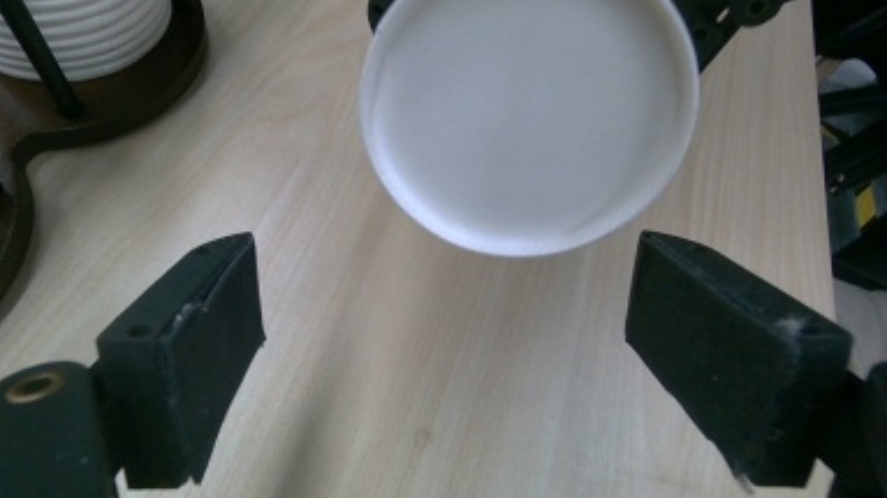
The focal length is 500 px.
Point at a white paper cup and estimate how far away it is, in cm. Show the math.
Pixel: (531, 89)
Opposite edges: (362, 104), (695, 104)
Size in pixels = 695 − 362 = 333 px
Actual size ≈ 5.6 cm
Distance = focal length × actual size ÷ size in pixels = 500 × 5.6 ÷ 333 = 8.4 cm
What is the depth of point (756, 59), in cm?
28.9
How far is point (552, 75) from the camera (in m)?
0.086
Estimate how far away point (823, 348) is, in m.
0.061
